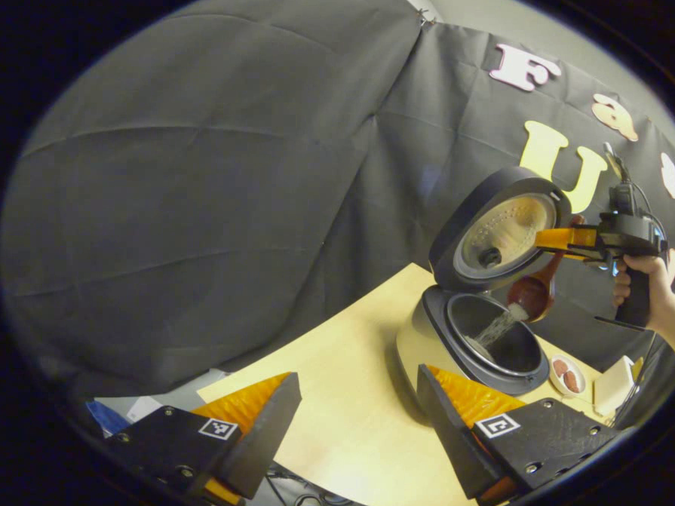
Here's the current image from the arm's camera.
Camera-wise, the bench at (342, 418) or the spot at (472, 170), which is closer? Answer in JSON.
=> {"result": "bench at (342, 418)"}
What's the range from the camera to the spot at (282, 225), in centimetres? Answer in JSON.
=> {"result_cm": 78.8}
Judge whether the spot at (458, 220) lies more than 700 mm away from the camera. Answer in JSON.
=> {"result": false}
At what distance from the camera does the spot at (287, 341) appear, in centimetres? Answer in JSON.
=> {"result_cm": 111.7}
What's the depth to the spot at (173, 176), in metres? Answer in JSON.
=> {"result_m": 0.460}
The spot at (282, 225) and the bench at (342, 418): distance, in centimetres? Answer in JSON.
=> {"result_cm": 66.4}
